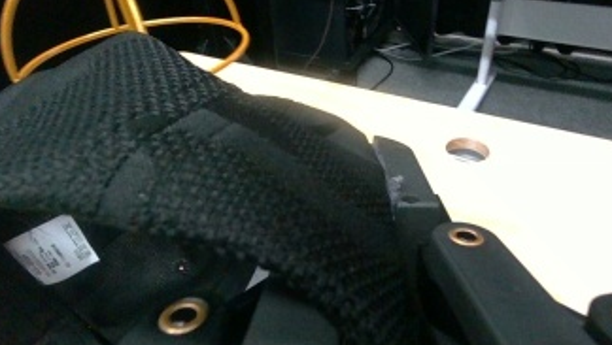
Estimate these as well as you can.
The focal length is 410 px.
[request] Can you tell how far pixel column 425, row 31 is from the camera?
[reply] 173.2 centimeters
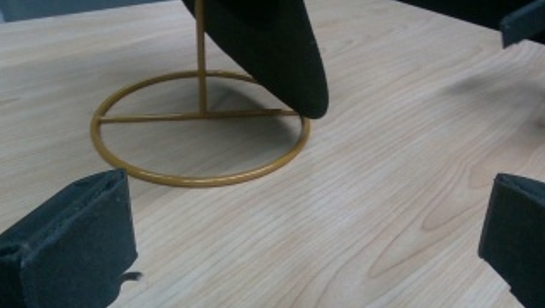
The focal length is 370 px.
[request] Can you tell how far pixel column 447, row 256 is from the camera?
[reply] 18.9 centimeters
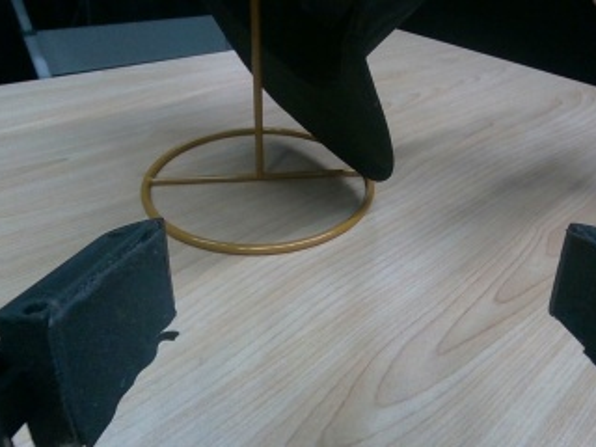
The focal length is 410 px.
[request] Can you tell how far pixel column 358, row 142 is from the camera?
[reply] 22.3 centimeters
